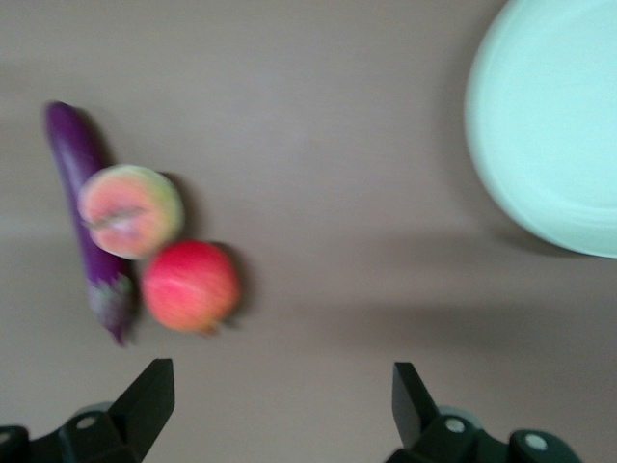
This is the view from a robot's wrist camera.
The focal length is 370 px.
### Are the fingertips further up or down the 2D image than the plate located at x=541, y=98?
down

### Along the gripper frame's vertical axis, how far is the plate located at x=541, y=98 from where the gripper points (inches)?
5.9in up

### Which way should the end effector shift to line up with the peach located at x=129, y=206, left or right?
left

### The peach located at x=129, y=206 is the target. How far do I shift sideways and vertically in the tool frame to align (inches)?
5.4in left, 2.5in up

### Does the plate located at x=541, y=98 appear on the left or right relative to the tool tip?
right

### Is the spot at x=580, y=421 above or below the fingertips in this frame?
below

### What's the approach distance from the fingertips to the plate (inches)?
5.6in

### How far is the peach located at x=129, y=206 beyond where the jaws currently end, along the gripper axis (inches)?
6.0in

